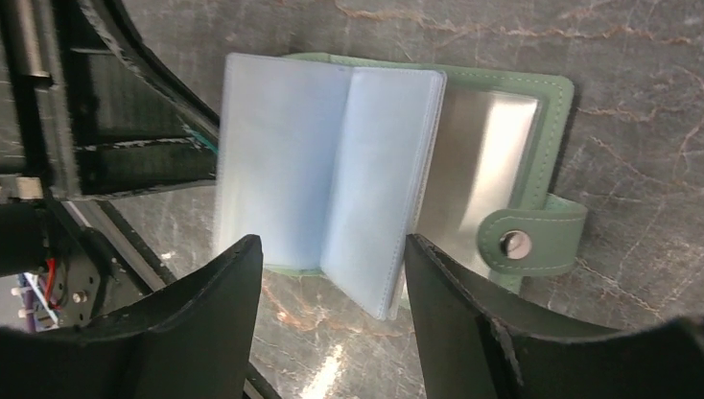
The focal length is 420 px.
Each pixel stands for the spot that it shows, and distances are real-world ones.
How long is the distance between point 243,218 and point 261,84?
5.8 cm

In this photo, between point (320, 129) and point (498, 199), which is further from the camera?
point (320, 129)

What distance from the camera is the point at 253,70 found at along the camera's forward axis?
0.577 ft

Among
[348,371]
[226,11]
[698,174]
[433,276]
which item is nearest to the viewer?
[433,276]

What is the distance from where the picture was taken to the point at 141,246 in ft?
0.992

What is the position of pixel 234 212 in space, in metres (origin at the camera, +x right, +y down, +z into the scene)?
(-0.052, 0.006, 0.180)

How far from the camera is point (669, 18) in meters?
0.133

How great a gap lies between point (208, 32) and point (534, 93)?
0.619 feet

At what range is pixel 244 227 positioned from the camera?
181mm

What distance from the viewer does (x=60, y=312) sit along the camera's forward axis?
1.173 ft

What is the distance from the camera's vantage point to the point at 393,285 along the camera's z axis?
0.153 meters

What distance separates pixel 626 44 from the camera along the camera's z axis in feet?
0.458

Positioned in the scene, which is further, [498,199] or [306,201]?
[306,201]

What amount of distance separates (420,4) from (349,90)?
47 millimetres

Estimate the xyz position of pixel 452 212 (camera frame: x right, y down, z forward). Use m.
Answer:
(0.040, 0.005, 0.167)

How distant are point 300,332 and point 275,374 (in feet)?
0.116

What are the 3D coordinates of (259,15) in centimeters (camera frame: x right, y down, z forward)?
(-5.1, -10.0, 22.2)

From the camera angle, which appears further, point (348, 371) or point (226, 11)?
point (226, 11)

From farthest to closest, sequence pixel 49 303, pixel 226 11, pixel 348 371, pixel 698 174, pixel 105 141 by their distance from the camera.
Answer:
1. pixel 49 303
2. pixel 226 11
3. pixel 348 371
4. pixel 105 141
5. pixel 698 174

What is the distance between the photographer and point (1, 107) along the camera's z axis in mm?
145

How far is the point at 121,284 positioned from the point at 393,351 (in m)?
0.233

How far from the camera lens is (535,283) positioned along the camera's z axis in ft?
0.526

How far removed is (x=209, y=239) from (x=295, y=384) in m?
0.101
